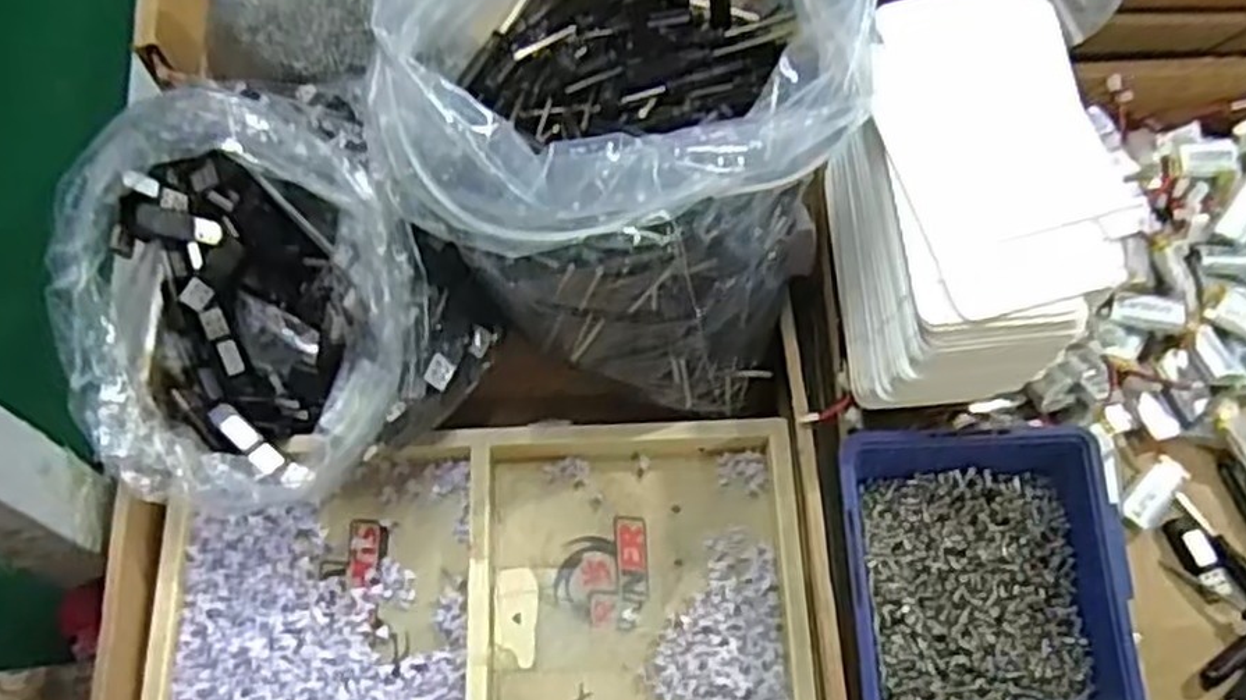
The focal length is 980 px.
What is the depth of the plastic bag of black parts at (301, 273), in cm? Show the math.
Edge pixels: (46, 308), (492, 311)
Physical span ≈ 22.9 cm
Span in pixels = sqrt((492 - 46)^2 + (311 - 308)^2) = 446 px
Distance from the camera = focal length * physical span / span in pixels = 980 * 22.9 / 446 = 50.3 cm
